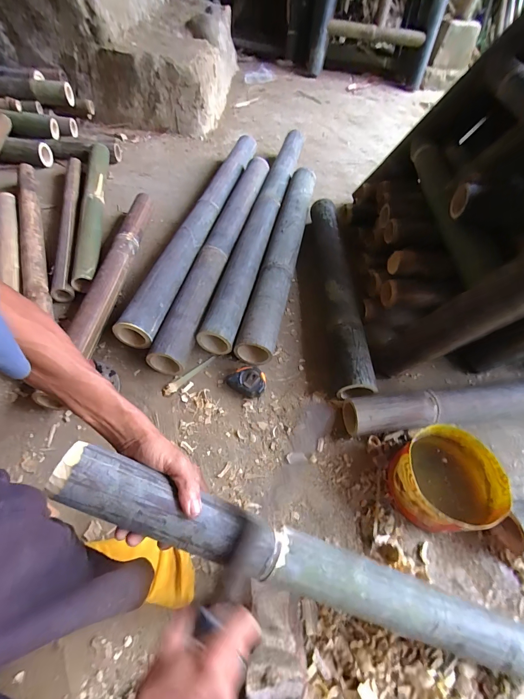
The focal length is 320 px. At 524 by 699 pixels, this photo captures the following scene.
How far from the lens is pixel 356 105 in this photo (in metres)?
1.287

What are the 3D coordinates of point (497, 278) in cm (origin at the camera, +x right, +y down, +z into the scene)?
(37.4, -11.3, 50.3)

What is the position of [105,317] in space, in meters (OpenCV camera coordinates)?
(-0.346, -0.072, 0.701)

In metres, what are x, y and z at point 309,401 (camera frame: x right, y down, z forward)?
(0.095, 0.105, 0.638)

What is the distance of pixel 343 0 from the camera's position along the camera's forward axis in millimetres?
1237

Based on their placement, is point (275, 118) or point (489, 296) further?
point (275, 118)

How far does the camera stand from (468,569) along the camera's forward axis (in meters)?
0.494

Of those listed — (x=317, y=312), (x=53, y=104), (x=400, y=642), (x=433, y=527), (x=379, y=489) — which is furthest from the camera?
(x=53, y=104)

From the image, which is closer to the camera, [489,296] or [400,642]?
[400,642]

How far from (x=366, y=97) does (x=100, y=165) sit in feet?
3.607

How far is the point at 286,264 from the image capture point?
0.755 meters

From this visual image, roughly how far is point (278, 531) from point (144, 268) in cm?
72.2

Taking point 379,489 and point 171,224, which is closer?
point 379,489

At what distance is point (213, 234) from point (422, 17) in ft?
4.790

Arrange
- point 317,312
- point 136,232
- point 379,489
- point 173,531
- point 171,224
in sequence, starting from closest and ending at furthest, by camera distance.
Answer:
point 173,531 < point 379,489 < point 317,312 < point 136,232 < point 171,224

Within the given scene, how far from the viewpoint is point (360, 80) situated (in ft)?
4.574

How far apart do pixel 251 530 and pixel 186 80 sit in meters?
1.522

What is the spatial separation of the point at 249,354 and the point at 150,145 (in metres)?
1.084

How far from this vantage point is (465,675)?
0.417 metres

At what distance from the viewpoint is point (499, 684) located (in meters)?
0.414

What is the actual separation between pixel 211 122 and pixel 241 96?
0.188 m

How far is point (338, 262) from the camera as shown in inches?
30.54

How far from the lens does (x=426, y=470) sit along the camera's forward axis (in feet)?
1.860
